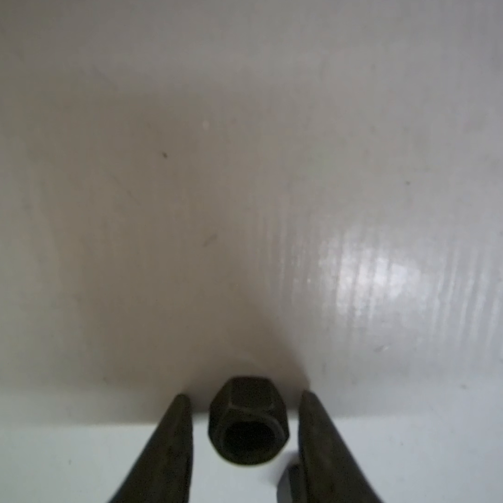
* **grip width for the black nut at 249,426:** 22 millimeters
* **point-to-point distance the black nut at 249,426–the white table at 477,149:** 88 millimeters
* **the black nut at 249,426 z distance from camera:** 89 millimeters
